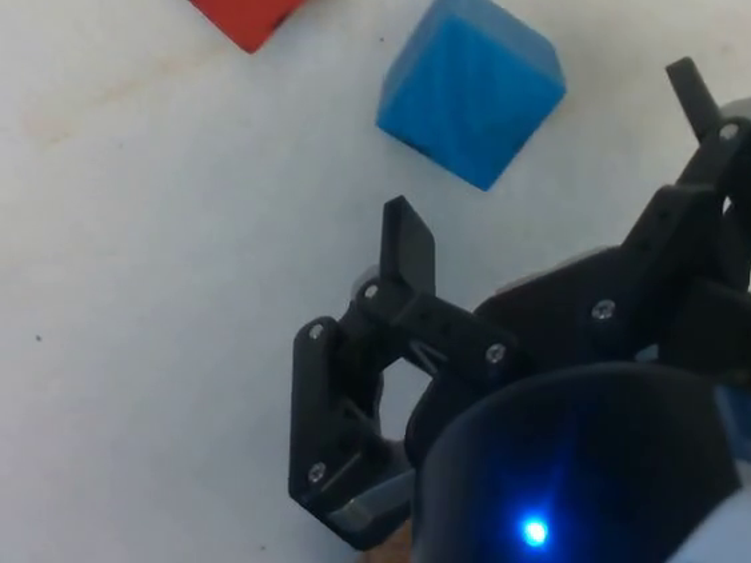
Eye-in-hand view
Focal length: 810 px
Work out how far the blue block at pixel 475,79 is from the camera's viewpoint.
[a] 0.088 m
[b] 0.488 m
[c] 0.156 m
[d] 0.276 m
d

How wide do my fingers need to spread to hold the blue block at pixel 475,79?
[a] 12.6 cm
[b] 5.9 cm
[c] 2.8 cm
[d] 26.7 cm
b

